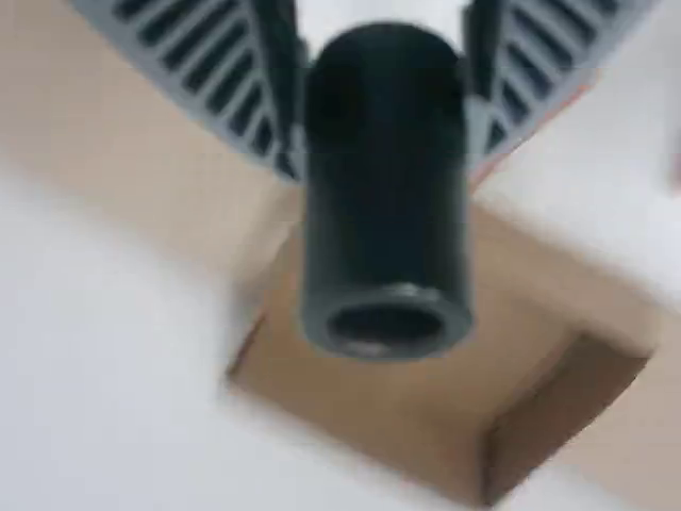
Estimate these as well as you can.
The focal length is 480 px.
[INFO] lens-to-spot at (382, 67) distance: 11.4 cm
[INFO] the spot at (407, 155) distance to camera: 10.6 cm
[INFO] the spot at (425, 150) depth (from camera): 10.8 cm
[INFO] estimated depth of the spot at (424, 89): 11.3 cm
[INFO] the spot at (346, 339) distance from viewpoint: 11.6 cm
